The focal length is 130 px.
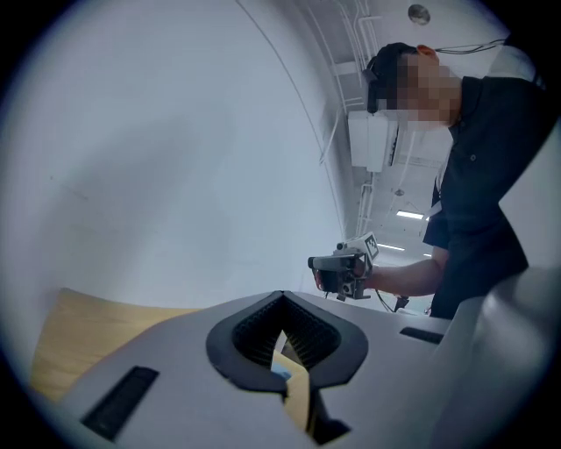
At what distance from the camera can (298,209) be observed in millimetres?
1018

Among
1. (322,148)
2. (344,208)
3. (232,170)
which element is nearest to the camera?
(232,170)

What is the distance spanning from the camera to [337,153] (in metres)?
1.762

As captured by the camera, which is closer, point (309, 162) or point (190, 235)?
point (190, 235)

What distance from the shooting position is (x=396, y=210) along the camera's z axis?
335.2cm

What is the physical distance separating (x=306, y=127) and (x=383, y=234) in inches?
244.36

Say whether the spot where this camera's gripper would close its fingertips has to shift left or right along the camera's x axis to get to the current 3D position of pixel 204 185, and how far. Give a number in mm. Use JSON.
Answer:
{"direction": "left", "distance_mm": 281}

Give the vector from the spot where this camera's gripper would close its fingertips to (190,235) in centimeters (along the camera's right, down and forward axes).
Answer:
(-32.5, -1.5, 30.1)

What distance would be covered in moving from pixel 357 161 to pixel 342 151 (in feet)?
1.175

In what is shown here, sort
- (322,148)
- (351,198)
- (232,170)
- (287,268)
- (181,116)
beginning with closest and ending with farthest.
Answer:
(181,116), (232,170), (287,268), (322,148), (351,198)

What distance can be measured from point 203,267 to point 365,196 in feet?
9.706

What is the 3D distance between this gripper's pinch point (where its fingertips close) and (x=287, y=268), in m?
0.969

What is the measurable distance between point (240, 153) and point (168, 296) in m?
0.628

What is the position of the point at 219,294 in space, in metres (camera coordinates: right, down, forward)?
(-0.284, 0.321, 0.537)

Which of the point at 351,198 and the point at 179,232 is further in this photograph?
the point at 351,198

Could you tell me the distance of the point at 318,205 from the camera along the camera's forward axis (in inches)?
54.73

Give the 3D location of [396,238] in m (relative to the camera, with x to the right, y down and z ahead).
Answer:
(5.237, 0.611, 4.891)

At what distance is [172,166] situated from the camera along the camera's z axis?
32.0cm

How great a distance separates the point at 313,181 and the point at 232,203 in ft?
2.845

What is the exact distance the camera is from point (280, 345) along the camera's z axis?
87.6 cm

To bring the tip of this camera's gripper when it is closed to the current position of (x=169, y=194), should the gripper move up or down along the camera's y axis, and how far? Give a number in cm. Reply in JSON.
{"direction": "up", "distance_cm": 14.7}

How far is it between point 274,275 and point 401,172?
134.86 inches

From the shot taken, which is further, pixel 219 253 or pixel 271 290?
pixel 271 290

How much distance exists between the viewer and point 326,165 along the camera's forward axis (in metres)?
1.409

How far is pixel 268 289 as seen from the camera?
86.4 centimetres

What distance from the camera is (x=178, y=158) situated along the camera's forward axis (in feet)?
1.079

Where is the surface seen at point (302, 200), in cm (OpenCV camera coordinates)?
(17.5, -19.7, 105.5)
